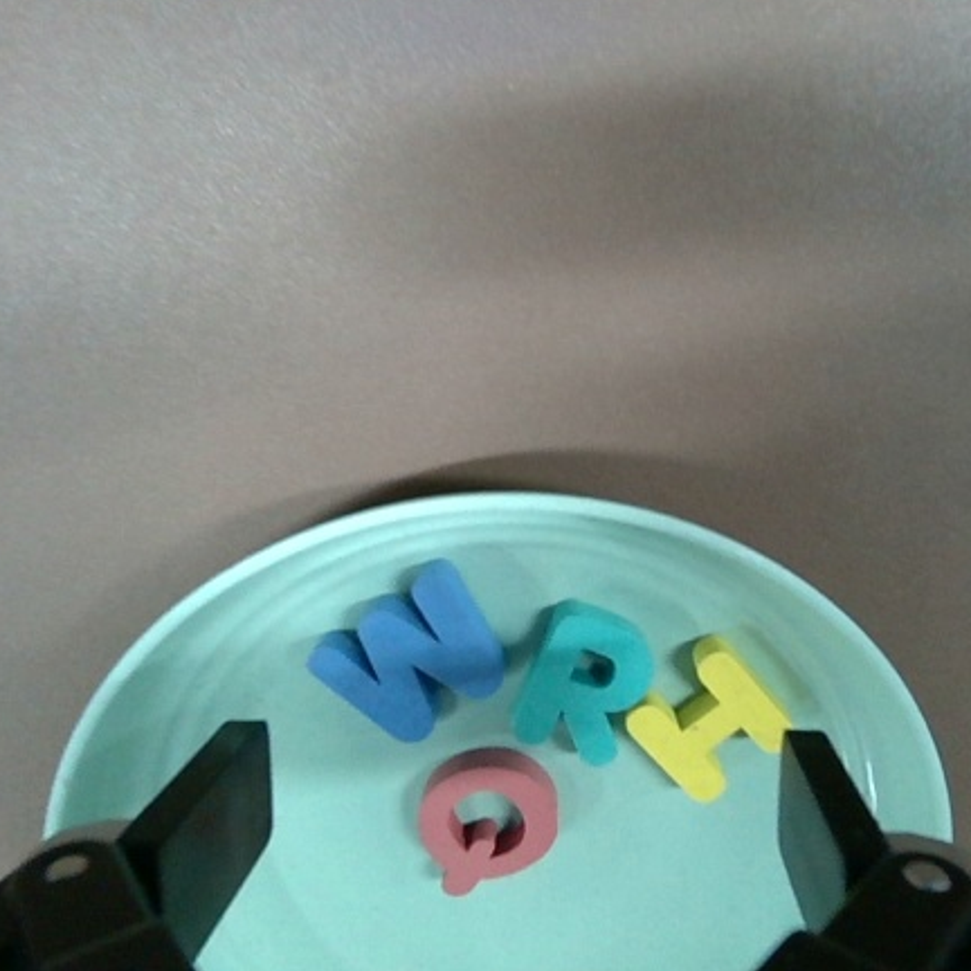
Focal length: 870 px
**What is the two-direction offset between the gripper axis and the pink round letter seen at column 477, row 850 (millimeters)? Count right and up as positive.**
[-15, -38]

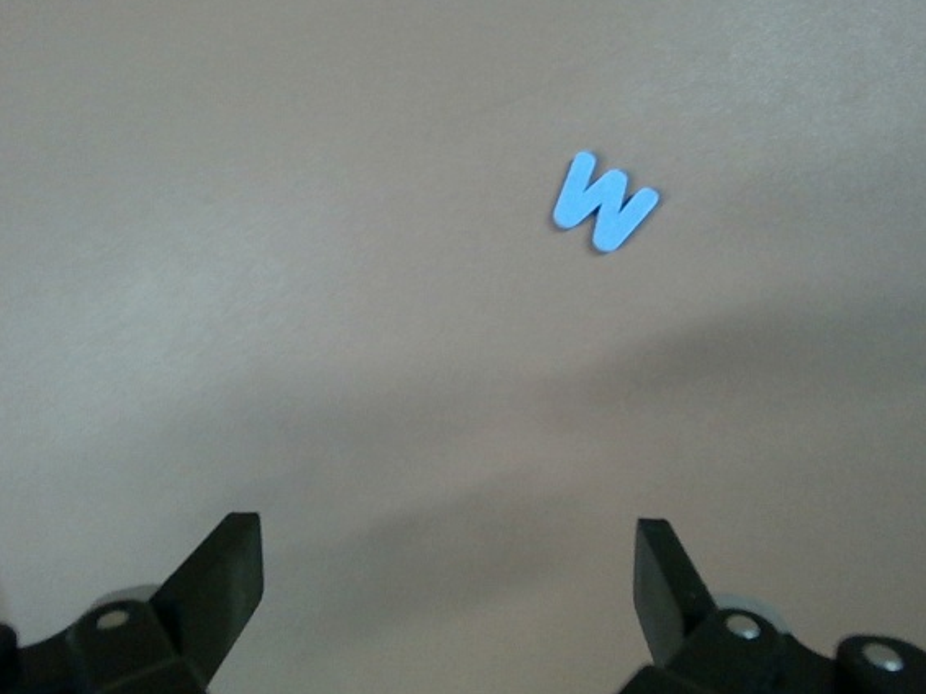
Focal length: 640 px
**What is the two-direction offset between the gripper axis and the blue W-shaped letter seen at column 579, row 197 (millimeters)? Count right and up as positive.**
[47, 100]

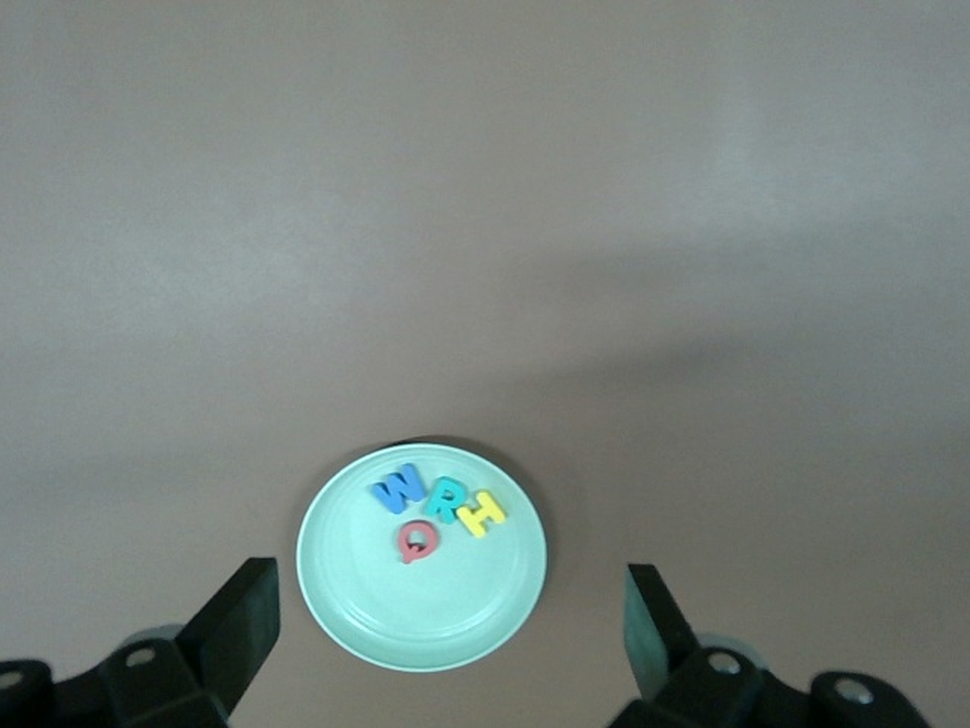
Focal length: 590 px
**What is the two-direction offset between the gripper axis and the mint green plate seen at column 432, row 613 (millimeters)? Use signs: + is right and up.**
[-39, -176]

